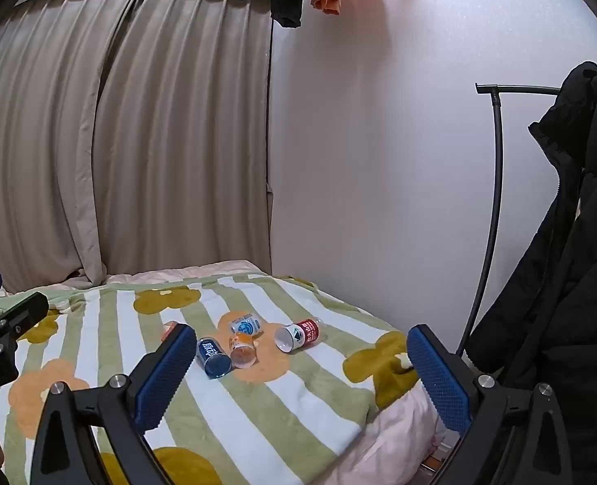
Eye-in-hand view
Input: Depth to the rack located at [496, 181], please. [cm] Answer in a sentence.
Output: The estimated depth of the rack located at [496, 181] from the camera is 36 cm.
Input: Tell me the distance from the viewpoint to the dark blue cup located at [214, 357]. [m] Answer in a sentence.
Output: Along the camera's viewing axis, the dark blue cup located at [214, 357] is 0.46 m out.
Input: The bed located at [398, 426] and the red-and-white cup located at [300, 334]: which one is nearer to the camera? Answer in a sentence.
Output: Of the two, the bed located at [398, 426] and the red-and-white cup located at [300, 334], the one nearest the camera is the bed.
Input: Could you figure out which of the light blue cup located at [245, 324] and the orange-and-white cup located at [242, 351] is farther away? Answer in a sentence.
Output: In this photo, of the light blue cup located at [245, 324] and the orange-and-white cup located at [242, 351], the more distant one is the light blue cup.
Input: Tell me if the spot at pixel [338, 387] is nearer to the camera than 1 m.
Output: yes
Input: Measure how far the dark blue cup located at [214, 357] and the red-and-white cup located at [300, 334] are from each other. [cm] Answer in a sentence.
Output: The distance separating the dark blue cup located at [214, 357] and the red-and-white cup located at [300, 334] is roughly 20 cm.
